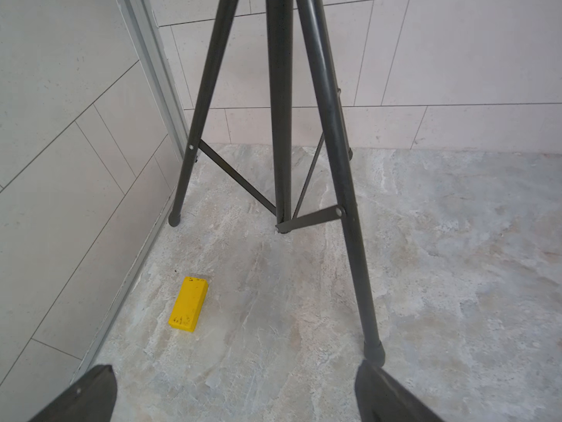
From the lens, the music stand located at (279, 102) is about 9.6 in away.
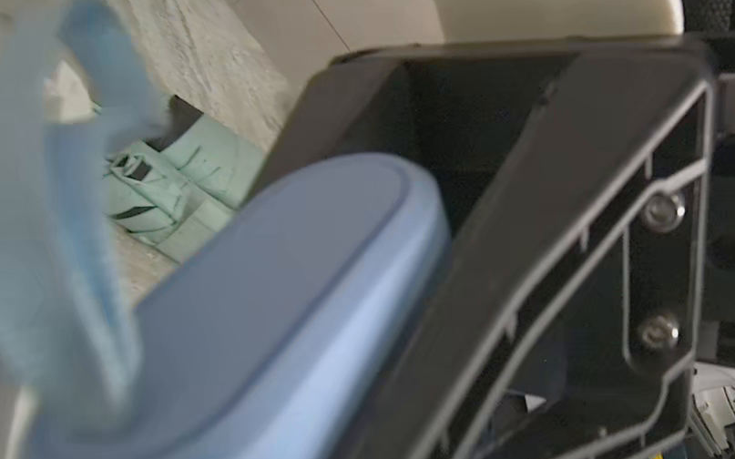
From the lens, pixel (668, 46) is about 3.8 in away.
